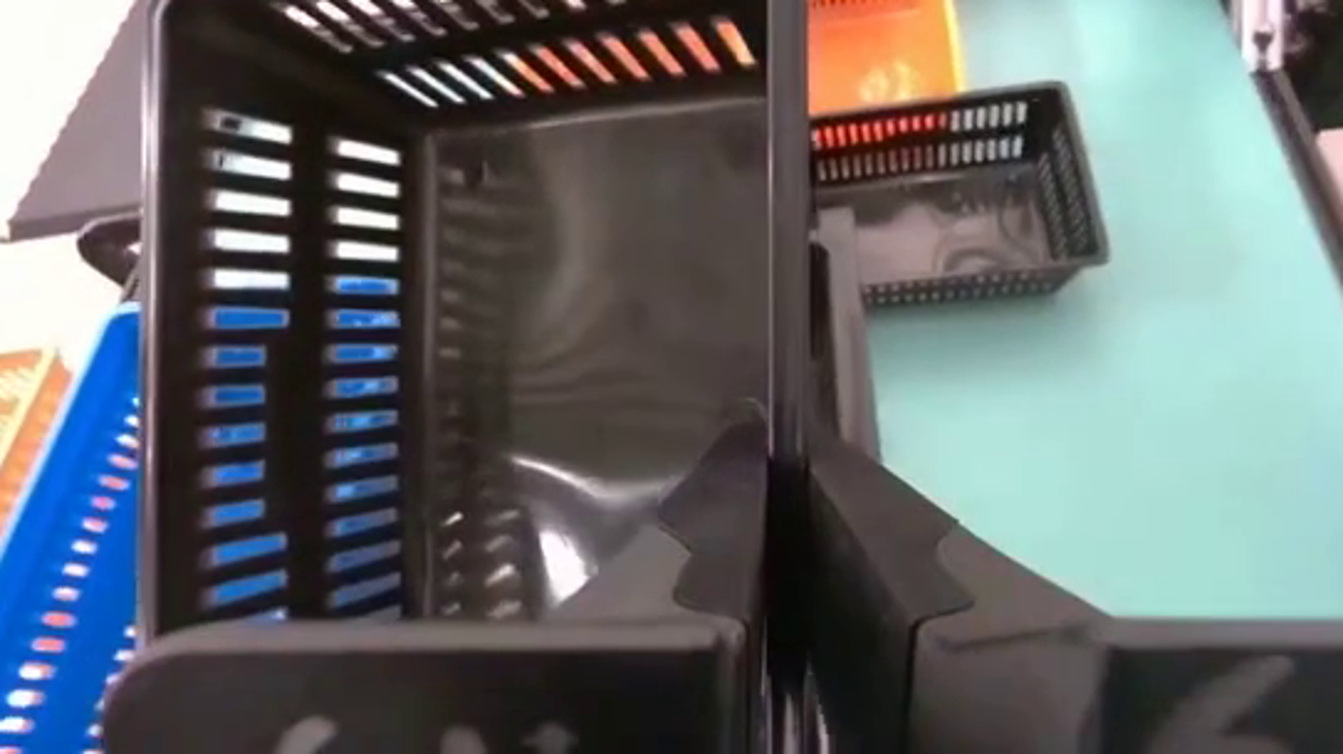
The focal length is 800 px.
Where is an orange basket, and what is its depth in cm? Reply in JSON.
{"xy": [881, 8], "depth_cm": 54.2}
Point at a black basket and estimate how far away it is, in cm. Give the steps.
Location: (958, 174)
Edges: (941, 100), (973, 298)
Span in pixels = √((973 − 941)² + (298 − 100)²) = 201 px
Actual span ≈ 11.1 cm
Distance from the camera = focal length × actual span / span in pixels = 800 × 11.1 / 201 = 44.2 cm
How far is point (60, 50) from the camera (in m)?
2.483
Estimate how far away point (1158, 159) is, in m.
0.445
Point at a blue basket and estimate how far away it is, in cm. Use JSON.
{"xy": [40, 651], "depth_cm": 23.2}
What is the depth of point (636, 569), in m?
0.066
